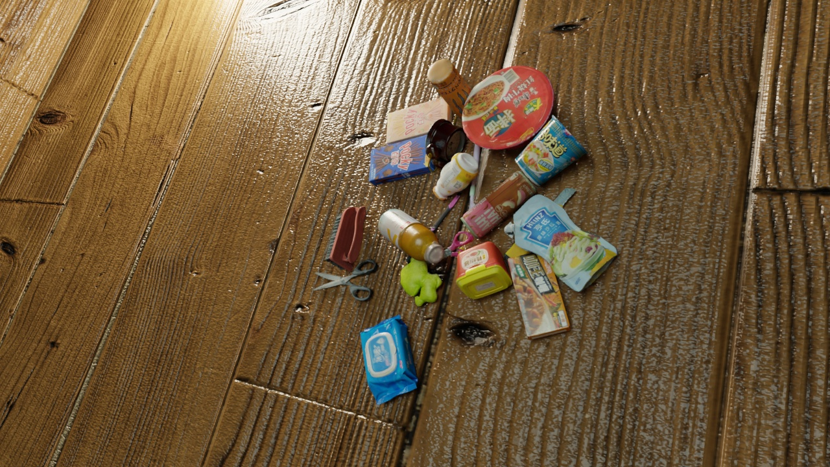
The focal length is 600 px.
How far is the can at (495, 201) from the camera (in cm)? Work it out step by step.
Edges: (468, 230), (528, 180)
Physical size parallel to the image plane ≈ 15.2 cm
Size in the image = sqrt((528 - 468)^2 + (230 - 180)^2) = 78 px
Distance = focal length * physical size / size in the image = 600 * 15.2 / 78 = 116.9 cm
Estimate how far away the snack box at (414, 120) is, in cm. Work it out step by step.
Edges: (386, 129), (450, 110)
Physical size parallel to the image plane ≈ 15.0 cm
Size in the image = sqrt((450 - 386)^2 + (129 - 110)^2) = 67 px
Distance = focal length * physical size / size in the image = 600 * 15.0 / 67 = 134.3 cm
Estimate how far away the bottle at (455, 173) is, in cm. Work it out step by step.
Edges: (472, 156), (437, 197)
Physical size parallel to the image plane ≈ 11.0 cm
Size in the image = sqrt((472 - 437)^2 + (197 - 156)^2) = 54 px
Distance = focal length * physical size / size in the image = 600 * 11.0 / 54 = 122.2 cm
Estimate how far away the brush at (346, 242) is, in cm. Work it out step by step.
Edges: (363, 206), (339, 267)
Physical size parallel to the image plane ≈ 14.2 cm
Size in the image = sqrt((363 - 339)^2 + (267 - 206)^2) = 66 px
Distance = focal length * physical size / size in the image = 600 * 14.2 / 66 = 129.1 cm
